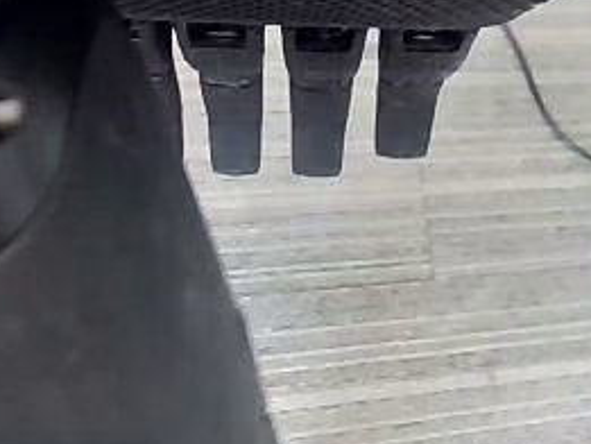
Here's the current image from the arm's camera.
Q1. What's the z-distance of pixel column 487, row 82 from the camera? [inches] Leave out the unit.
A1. 27.1

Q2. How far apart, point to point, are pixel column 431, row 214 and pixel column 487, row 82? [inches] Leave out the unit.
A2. 5.9

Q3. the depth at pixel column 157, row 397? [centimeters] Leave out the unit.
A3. 6.7

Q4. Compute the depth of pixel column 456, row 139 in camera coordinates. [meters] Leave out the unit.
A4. 0.678

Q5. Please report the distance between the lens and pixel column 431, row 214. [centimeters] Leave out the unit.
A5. 67.2

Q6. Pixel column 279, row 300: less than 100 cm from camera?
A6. Yes

